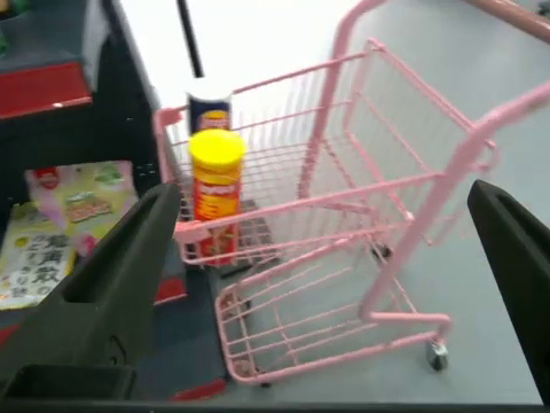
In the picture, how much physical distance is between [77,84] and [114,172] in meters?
0.25

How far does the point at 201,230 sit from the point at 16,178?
538mm

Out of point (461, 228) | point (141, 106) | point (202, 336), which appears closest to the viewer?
point (141, 106)

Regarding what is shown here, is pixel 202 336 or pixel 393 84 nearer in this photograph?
pixel 202 336

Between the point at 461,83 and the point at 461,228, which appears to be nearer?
the point at 461,228

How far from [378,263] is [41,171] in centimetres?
103.7

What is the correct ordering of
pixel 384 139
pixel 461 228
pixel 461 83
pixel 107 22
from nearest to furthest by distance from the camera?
pixel 107 22 → pixel 461 228 → pixel 384 139 → pixel 461 83

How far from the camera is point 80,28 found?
0.46 meters

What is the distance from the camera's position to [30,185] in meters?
0.65

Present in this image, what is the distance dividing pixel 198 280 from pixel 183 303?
8.0 centimetres

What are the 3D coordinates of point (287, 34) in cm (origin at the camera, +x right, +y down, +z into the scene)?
(7.7, -113.6, 252.3)

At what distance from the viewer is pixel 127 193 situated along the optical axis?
0.65 meters

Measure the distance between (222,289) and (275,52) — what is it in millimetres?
1719

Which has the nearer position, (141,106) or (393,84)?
(141,106)

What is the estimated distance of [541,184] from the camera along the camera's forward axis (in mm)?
1567

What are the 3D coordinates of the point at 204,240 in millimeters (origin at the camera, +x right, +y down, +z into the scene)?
(-102, 50, 549)

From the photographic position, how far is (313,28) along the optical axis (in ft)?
8.51

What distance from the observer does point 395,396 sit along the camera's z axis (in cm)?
104.0

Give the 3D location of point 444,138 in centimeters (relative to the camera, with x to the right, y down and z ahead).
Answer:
(82.6, -33.2, 182.6)

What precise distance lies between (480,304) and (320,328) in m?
0.54

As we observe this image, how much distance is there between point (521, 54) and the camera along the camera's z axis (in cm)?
235.3

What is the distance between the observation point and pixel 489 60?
2325 mm

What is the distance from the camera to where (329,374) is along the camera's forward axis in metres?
1.09
